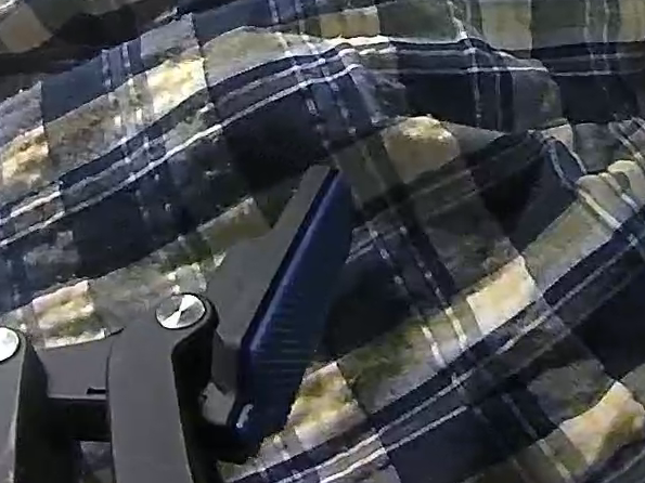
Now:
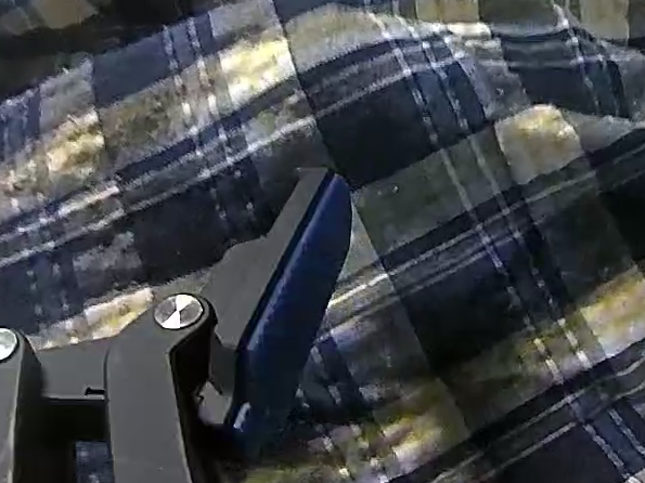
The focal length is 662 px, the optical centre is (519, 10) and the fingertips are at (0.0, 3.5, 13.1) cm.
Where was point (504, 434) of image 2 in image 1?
[399, 417]
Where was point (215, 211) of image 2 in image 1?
[139, 211]
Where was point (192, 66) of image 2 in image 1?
[124, 84]
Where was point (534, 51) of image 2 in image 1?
[433, 62]
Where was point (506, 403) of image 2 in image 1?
[399, 387]
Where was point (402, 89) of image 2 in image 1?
[298, 100]
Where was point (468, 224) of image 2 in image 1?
[357, 221]
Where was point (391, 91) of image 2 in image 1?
[288, 101]
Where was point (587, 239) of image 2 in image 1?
[466, 234]
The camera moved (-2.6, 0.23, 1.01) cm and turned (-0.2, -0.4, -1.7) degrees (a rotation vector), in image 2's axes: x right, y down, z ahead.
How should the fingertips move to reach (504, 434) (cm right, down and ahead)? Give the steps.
In image 1: (399, 417)
Lens distortion: too large to triangulate
Estimated depth ≈ 10.9 cm
Right of the camera ≈ -0.3 cm
Down from the camera ≈ 8.2 cm
Offset = (right, down, depth) - fingertips = (-0.3, 8.2, 10.9) - (0.0, 3.5, 13.1) = (-0.3, 4.7, -2.2) cm
Between the fingers? no
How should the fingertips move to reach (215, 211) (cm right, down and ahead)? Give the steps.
In image 1: (139, 211)
Lens distortion: too large to triangulate
Estimated depth ≈ 12.3 cm
Right of the camera ≈ -6.3 cm
Down from the camera ≈ 4.2 cm
Offset = (right, down, depth) - fingertips = (-6.3, 4.2, 12.3) - (0.0, 3.5, 13.1) = (-6.3, 0.7, -0.8) cm
Between the fingers? no
